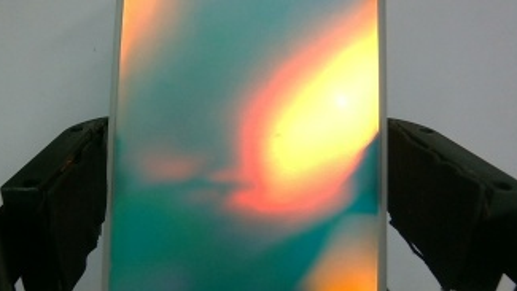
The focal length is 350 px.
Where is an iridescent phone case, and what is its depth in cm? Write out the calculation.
Pixel: (244, 229)
Endpoints: (112, 127), (382, 127)
Size in the image = 382 − 112 = 270 px
Physical size ≈ 6.2 cm
Depth = focal length × physical size ÷ size in the image = 350 × 6.2 ÷ 270 = 8.0 cm
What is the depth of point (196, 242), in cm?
7.8
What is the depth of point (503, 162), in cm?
16.2
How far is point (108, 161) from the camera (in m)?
0.081
